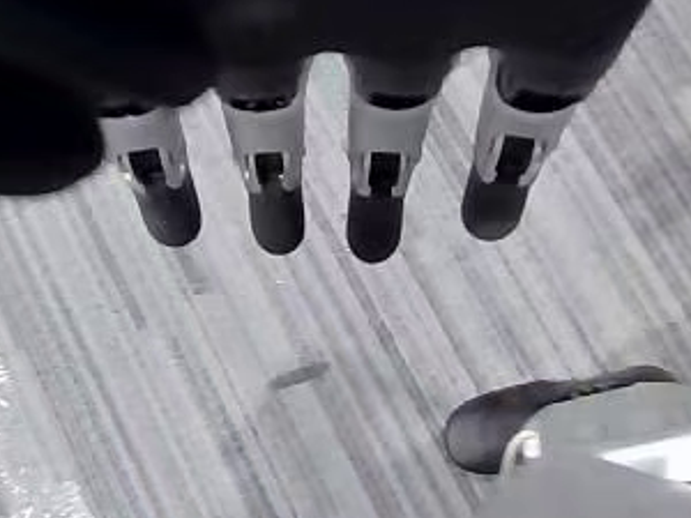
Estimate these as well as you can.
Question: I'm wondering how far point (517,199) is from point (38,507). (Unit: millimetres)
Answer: 675 mm

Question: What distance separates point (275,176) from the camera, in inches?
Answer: 6.9 in

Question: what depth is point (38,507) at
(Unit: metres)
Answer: 0.702 m

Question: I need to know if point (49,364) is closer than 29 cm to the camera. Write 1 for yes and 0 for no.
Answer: 0

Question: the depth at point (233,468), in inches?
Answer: 26.7 in

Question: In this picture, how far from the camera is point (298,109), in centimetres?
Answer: 15.5 cm

